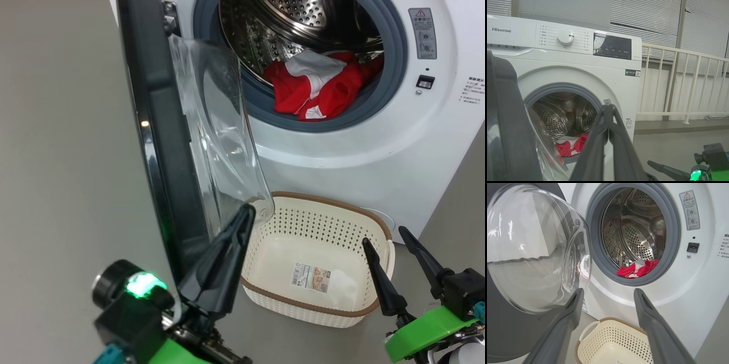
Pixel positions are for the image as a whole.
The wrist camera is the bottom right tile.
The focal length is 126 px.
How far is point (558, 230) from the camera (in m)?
0.292
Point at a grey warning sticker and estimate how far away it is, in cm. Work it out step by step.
Pixel: (689, 210)
Edge pixels: (686, 192), (694, 229)
Size in pixels = sqrt((694 - 686)^2 + (229 - 192)^2) = 38 px
Actual size: about 8.3 cm
Distance from the camera = focal length * actual size / size in pixels = 126 * 8.3 / 38 = 27.5 cm
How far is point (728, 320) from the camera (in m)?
0.674
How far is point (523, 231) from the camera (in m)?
0.223
